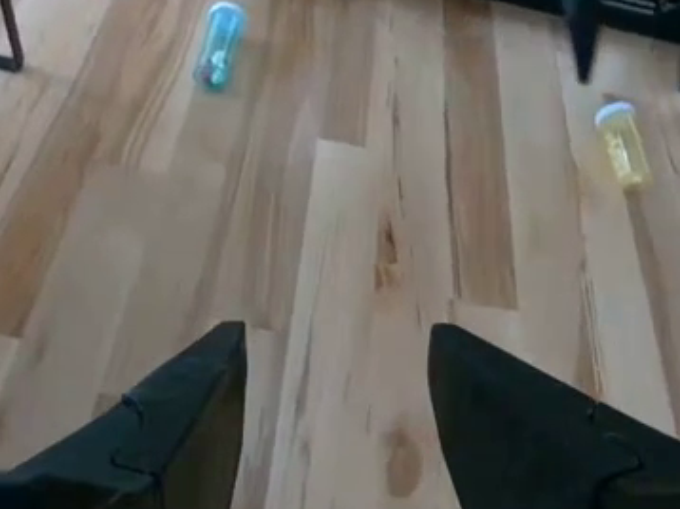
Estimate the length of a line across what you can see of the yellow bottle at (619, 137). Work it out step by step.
Real size: about 6.3 cm
Opposite edges: (611, 103), (632, 186)
Size in the image = sqrt((632 - 611)^2 + (186 - 103)^2) = 86 px
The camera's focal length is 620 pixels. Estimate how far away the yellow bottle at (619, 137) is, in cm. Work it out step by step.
Distance = focal length * real size / size in the image = 620 * 6.3 / 86 = 45.4 cm
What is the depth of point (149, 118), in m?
0.390
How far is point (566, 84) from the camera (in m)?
0.483
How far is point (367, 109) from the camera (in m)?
0.428
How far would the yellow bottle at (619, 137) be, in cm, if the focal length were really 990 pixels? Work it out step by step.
Distance = focal length * real size / size in the image = 990 * 6.3 / 86 = 72.5 cm
